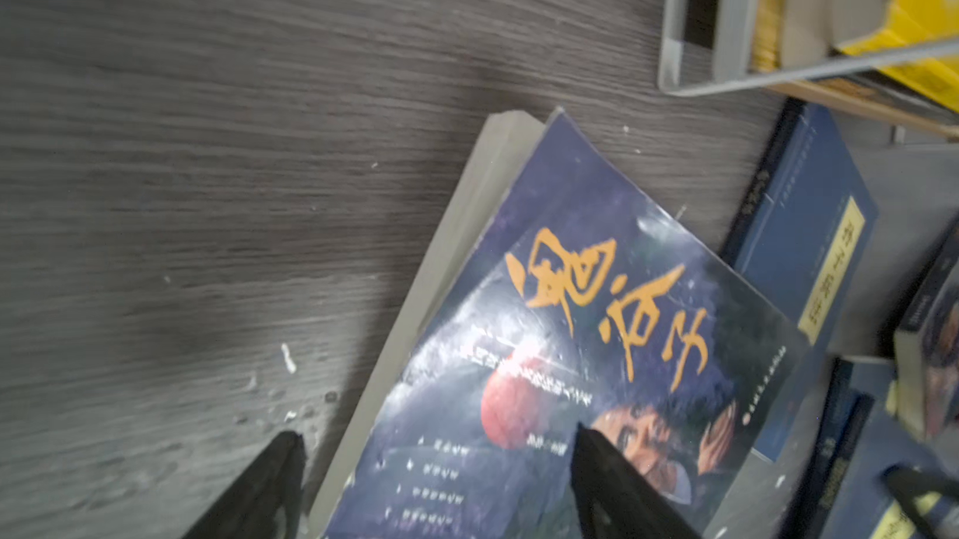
Are you pointing at the book at (594, 324) closely enough that the miss is under 4 centimetres? (yes/no) No.
Does aligning the hand with the yellow label at (836, 263) involve moving right? (yes/no) Yes.
What's the range from the camera to the yellow label at (836, 263), in cm? A rough figure will do. The camera is 26 centimetres from the yellow label at (836, 263).
Would a 2 centimetres advance of the TCP along its approach vector fall short of the book at (594, 324)? (yes/no) Yes.
